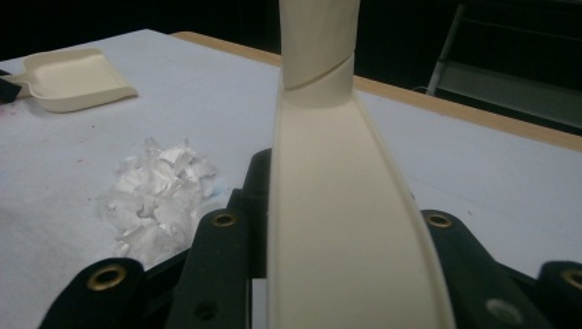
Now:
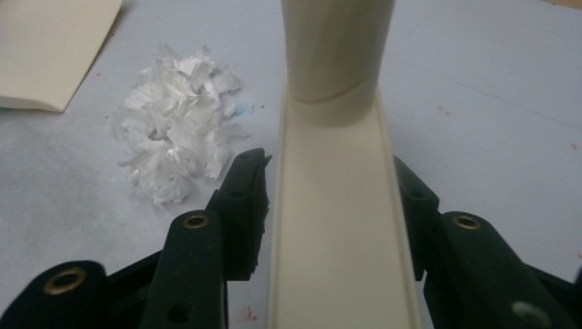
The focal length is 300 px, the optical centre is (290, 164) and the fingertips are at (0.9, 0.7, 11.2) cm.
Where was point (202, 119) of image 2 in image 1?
[188, 199]
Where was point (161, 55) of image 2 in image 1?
[146, 145]
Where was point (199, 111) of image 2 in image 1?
[185, 192]
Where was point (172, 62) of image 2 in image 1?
[158, 151]
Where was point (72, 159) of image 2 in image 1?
[53, 239]
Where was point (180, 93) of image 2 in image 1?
[165, 178]
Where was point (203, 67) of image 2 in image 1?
[185, 156]
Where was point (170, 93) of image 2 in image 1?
[156, 178]
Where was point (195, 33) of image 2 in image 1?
[173, 128]
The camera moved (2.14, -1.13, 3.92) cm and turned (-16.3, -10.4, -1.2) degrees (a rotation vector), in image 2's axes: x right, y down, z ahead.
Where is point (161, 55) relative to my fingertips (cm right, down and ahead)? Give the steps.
Same point in image 1: (146, 145)
Lens distortion: small
Without the rotation = (146, 145) rotated by (16.3, 10.4, 1.2) degrees = (203, 57)
Shift in x = 203 - 161 = 42 px
Pixels from centre = 203 - 290 = -87 px
Depth = (focal length · move right - pixels from centre · move ahead) / shift = (300 · 2.14 - (-87) · 3.92) / 42 = (642 - (-341.04)) / 42 = 983.04 / 42 = 23.4 cm
Right of the camera ≈ -10.2 cm
Down from the camera ≈ -8.6 cm
From the fingertips = (right, down, depth) - fingertips = (-10.2, -8.6, 23.4) - (0.9, 0.7, 11.2) = (-11.1, -9.3, 12.2) cm
Between the fingers? no
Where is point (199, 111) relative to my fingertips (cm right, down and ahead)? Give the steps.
Same point in image 1: (185, 192)
Lens distortion: small
Without the rotation = (185, 192) rotated by (16.3, 10.4, 1.2) degrees = (243, 105)
Shift in x = 243 - 199 = 44 px
Pixels from centre = 243 - 290 = -47 px
Depth = (focal length · move right - pixels from centre · move ahead) / shift = (300 · 2.14 - (-47) · 3.92) / 44 = (642 - (-184.24)) / 44 = 826.24 / 44 = 18.8 cm
Right of the camera = (x - centre x) · depth / focal length = (199 - 290) · 18.8 / 300 = -5.7 cm
Down from the camera = (y - centre y) · depth / focal length = (111 - 164) · 18.8 / 300 = -3.3 cm
From the fingertips = (right, down, depth) - fingertips = (-5.7, -3.3, 18.8) - (0.9, 0.7, 11.2) = (-6.6, -4.0, 7.6) cm
Between the fingers? no
